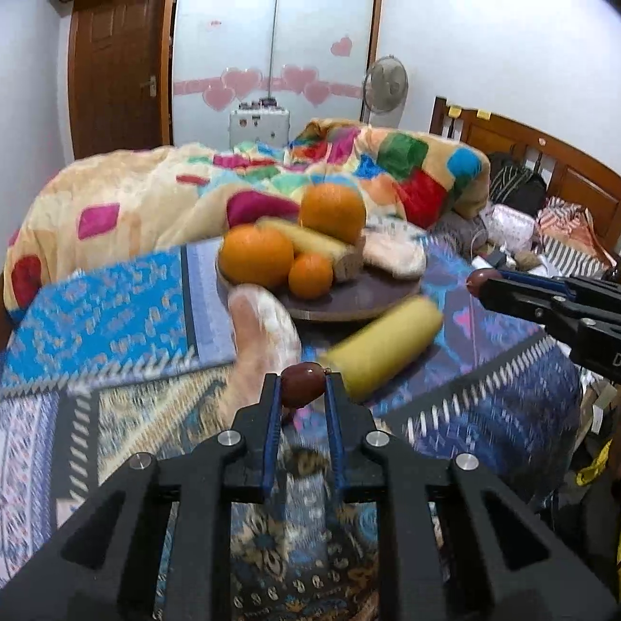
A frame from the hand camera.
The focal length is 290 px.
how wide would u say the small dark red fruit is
Around 18 millimeters.
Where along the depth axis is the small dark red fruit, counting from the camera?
Around 113 millimeters.
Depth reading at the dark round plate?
Around 246 millimeters.
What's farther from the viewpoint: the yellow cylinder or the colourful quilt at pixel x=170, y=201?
The colourful quilt.
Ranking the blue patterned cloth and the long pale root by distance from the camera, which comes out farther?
The blue patterned cloth.
